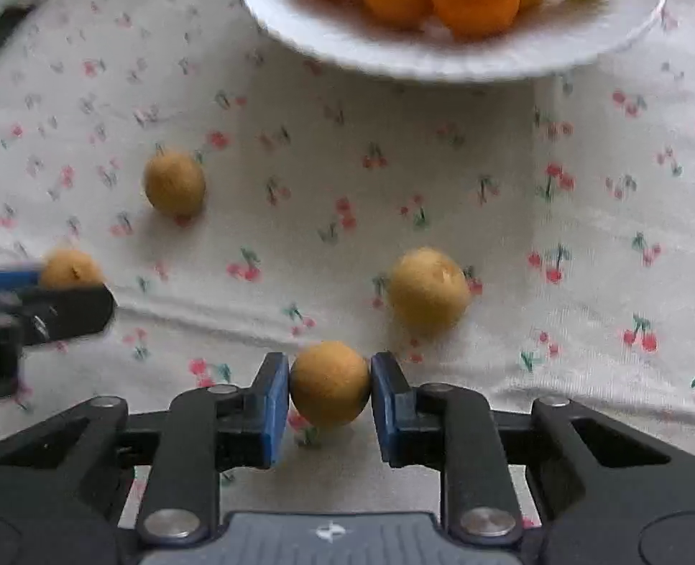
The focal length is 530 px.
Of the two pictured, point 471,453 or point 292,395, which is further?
point 292,395

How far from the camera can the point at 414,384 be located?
177mm

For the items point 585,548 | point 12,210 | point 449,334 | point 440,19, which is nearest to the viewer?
point 585,548

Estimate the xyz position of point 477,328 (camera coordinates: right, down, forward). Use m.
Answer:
(0.045, 0.016, 0.180)

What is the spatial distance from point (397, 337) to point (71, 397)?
0.440ft

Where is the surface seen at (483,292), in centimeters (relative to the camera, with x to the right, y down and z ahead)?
(4.8, 0.4, 18.5)

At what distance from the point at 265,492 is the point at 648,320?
148mm

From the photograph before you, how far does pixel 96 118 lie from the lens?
26.6cm

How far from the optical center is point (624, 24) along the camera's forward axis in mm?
178

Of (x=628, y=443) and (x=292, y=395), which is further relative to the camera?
(x=292, y=395)

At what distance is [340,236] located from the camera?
0.680 ft

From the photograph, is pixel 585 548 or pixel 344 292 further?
pixel 344 292

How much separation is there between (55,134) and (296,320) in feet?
0.635

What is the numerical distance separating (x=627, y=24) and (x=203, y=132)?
199mm

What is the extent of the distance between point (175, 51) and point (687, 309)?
29.0 cm

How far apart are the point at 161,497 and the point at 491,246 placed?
15.6cm

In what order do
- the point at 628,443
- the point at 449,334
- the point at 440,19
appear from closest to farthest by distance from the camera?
the point at 628,443, the point at 449,334, the point at 440,19

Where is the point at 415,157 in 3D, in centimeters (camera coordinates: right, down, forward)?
(2.8, -5.2, 21.6)

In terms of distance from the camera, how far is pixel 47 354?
207 millimetres

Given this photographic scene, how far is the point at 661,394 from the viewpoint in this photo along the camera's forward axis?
0.161 metres

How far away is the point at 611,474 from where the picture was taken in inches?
2.55

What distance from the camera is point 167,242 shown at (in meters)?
0.221

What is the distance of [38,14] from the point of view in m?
0.340
